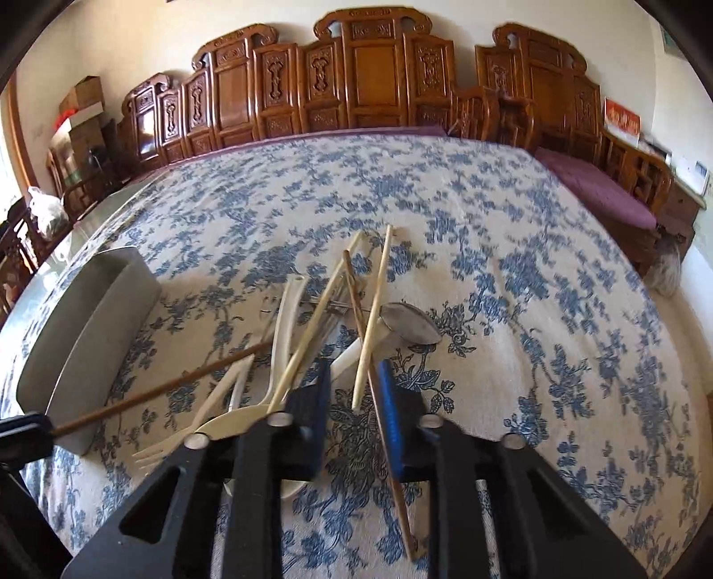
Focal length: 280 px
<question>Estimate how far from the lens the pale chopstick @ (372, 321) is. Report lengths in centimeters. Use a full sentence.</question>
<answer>From the lens, the pale chopstick @ (372, 321) is about 17.3 centimetres away.</answer>
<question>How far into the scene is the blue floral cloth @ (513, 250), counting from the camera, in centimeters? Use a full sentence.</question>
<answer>From where the picture was taken, the blue floral cloth @ (513, 250) is about 23.5 centimetres away.</answer>
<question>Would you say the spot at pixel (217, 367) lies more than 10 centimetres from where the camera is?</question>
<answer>yep</answer>
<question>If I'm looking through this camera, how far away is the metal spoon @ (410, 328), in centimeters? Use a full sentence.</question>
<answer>The range from the camera to the metal spoon @ (410, 328) is 17.8 centimetres.</answer>
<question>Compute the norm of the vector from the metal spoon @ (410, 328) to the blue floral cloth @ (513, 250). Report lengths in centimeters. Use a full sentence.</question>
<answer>Taking depth into account, the metal spoon @ (410, 328) and the blue floral cloth @ (513, 250) are 14.8 centimetres apart.</answer>
